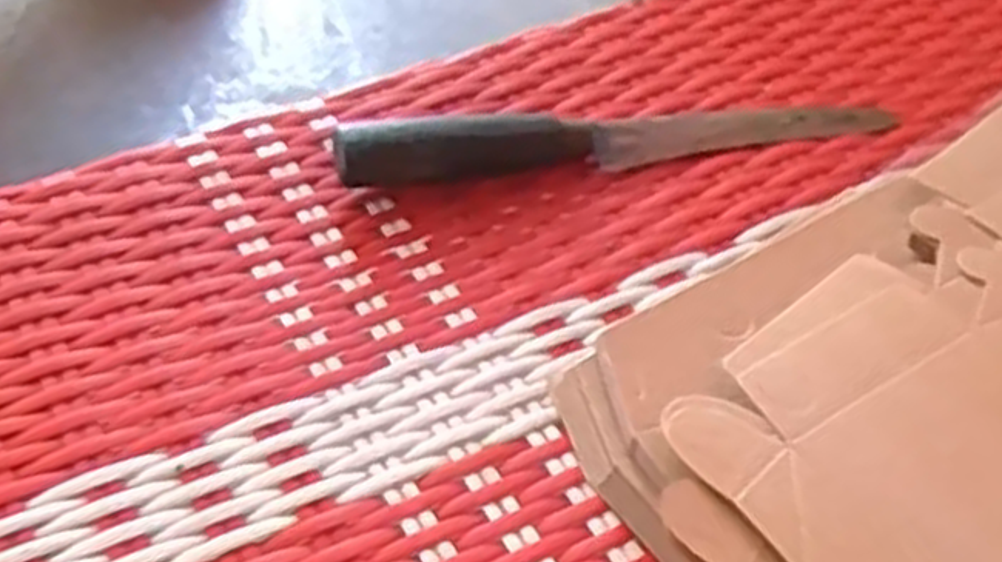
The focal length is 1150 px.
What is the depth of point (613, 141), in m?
0.477
